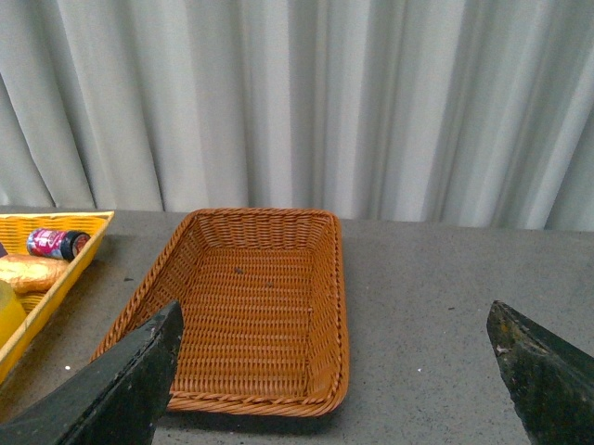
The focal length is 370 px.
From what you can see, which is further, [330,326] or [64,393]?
[330,326]

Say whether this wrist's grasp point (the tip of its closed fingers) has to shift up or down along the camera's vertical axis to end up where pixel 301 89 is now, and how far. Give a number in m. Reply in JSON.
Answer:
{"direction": "up", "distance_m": 0.255}

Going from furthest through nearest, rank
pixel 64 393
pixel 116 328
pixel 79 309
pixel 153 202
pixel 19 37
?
pixel 153 202 → pixel 19 37 → pixel 79 309 → pixel 116 328 → pixel 64 393

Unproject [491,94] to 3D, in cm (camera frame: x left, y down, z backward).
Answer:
(-32.1, -22.0, -60.7)

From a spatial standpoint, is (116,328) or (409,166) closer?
(116,328)

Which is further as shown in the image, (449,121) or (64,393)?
(449,121)

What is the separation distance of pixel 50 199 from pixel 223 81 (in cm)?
45.5

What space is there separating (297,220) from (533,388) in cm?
52.7

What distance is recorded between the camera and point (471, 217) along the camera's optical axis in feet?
2.322

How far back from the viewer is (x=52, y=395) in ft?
0.214

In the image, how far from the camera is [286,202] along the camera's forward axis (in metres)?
0.718

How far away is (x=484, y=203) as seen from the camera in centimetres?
68.3

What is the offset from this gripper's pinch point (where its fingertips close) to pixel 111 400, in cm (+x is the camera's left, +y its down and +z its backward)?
(4.2, 1.0, 3.3)

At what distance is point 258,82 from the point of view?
0.625 metres

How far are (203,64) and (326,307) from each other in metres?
0.421

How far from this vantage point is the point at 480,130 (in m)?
0.642

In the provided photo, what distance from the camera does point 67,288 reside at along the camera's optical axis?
505 mm

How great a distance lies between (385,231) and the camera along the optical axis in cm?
69.2

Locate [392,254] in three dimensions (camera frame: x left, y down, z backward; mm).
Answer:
(-159, 47, -623)

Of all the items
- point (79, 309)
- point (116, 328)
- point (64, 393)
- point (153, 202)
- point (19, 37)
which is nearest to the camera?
point (64, 393)

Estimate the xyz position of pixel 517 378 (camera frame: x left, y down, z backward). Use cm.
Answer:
(-5.2, 3.6, -8.7)

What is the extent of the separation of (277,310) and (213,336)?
8.8 centimetres

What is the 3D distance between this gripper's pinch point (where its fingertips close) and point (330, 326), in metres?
0.317

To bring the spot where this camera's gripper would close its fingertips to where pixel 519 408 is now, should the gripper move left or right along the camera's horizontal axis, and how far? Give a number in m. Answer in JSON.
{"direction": "right", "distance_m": 0.045}

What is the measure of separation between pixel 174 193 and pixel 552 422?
2.409 feet

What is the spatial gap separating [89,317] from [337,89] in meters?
0.517

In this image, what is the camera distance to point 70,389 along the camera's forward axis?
0.066 m
